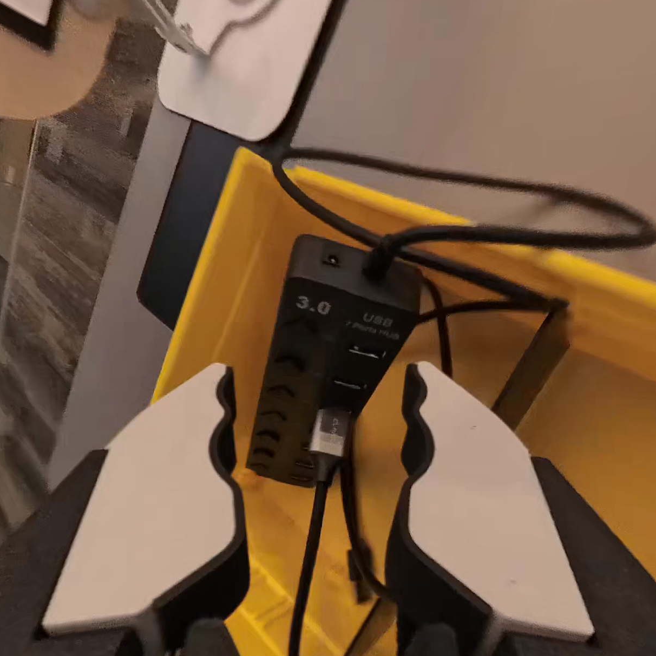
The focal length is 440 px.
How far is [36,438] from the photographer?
2.141m

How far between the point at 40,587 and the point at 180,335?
0.532 ft

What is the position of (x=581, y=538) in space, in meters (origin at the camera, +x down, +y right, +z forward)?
(0.036, 0.043, 0.069)

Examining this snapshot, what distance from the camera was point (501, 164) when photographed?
24.3cm

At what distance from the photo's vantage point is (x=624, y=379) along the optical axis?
0.195 m

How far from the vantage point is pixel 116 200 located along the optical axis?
5.994 ft

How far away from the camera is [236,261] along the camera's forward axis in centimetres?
21.9

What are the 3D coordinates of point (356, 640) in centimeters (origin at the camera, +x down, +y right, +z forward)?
(13.3, 1.2, 16.4)

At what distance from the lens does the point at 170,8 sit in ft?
5.581

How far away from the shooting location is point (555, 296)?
0.144 meters

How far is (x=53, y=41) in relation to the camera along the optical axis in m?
0.226

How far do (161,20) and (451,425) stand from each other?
0.355m

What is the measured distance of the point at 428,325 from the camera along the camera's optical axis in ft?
0.821

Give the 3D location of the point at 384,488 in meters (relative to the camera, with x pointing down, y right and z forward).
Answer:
(0.099, 0.034, 0.251)
